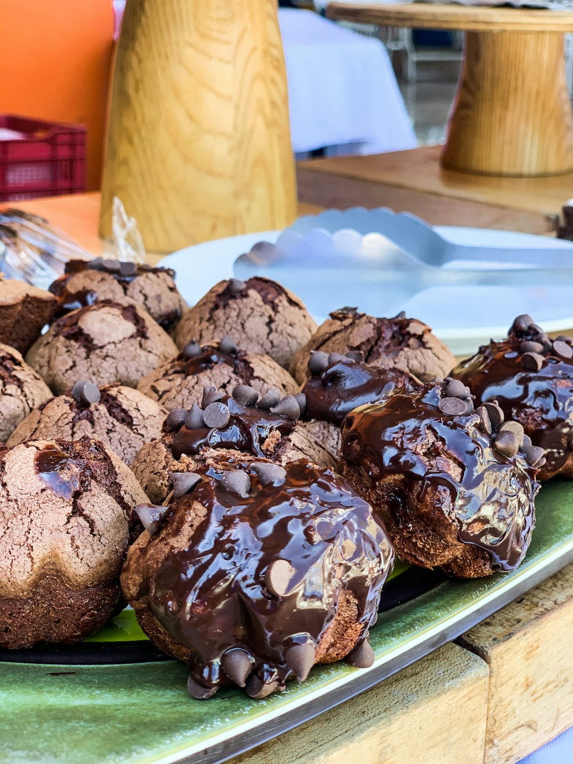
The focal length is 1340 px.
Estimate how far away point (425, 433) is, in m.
0.50
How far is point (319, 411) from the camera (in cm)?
56.6
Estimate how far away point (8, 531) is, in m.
0.48
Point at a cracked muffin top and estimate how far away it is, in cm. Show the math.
Location: (96, 418)
Opposite edges: (17, 427), (165, 416)
Span in pixels = √((165 - 17)² + (427 - 416)²) = 148 px
Actual span ≈ 6.3 cm
Distance from the camera = focal length · actual span / span in pixels = 1340 · 6.3 / 148 = 57.0 cm
